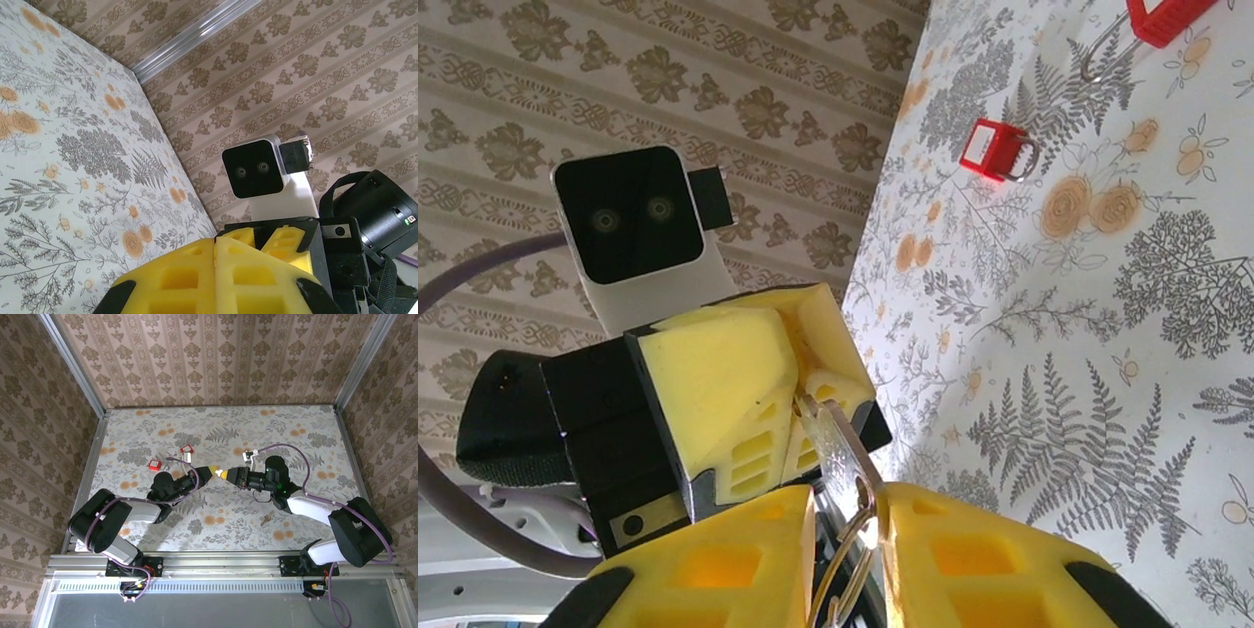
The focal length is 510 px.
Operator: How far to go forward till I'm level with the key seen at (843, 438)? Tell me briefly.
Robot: Approximately 0.009 m.
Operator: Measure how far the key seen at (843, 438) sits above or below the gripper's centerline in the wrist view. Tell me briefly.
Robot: Roughly 0.009 m up.
